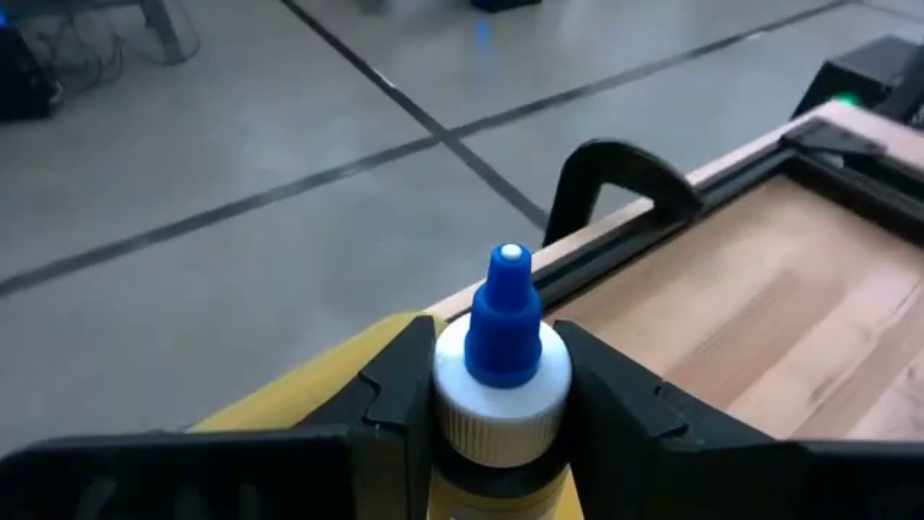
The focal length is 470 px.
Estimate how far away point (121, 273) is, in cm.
135.6
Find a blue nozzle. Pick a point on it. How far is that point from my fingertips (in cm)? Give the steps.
Where the fingertips would meet: pixel (508, 346), depth ≈ 11.0 cm
Blue nozzle: pixel (501, 338), depth ≈ 8.0 cm
Forward = object depth - fingertip depth = 8.0 - 11.0 = -3.0 cm
Right of the fingertips ≈ -0.4 cm
Down from the fingertips ≈ -0.6 cm
Total distance = √(forward² + right² + down²) = √((-3.0)² + (-0.4)² + (-0.6)²) = 3.1 cm
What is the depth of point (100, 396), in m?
1.098
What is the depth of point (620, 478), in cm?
7.2
